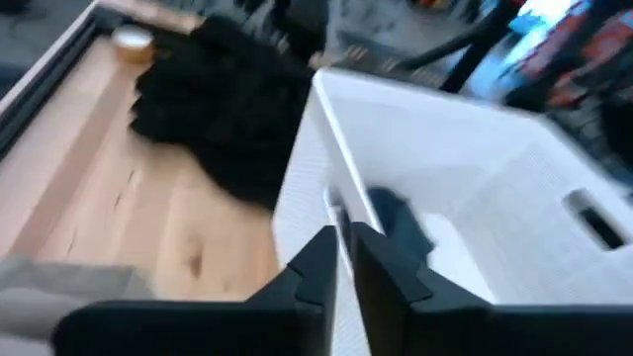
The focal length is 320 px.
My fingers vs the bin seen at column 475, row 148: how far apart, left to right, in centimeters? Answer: right: 21.6
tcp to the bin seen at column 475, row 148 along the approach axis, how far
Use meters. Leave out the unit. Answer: 0.359
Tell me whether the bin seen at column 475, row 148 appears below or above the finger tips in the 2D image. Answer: above
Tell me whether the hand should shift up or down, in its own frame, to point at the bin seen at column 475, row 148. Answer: down
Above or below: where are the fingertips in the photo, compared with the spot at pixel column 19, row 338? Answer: above
